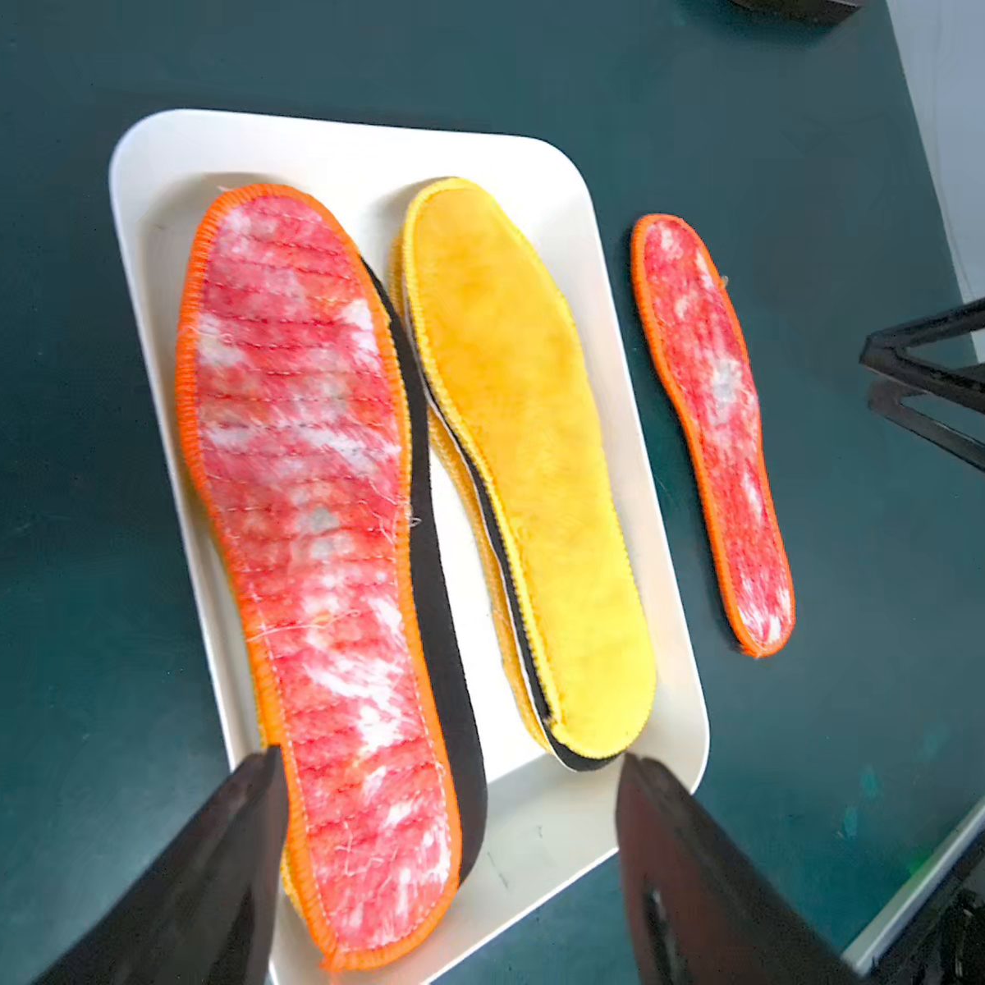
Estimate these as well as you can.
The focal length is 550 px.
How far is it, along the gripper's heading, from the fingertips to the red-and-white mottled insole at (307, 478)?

Around 0.096 meters.

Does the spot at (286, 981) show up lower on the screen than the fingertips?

Yes.

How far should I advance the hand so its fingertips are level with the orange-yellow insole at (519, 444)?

Around 0.141 meters.

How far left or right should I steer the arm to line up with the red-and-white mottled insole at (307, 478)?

Left 0.048 meters.

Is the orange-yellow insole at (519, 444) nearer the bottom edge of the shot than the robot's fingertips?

No.

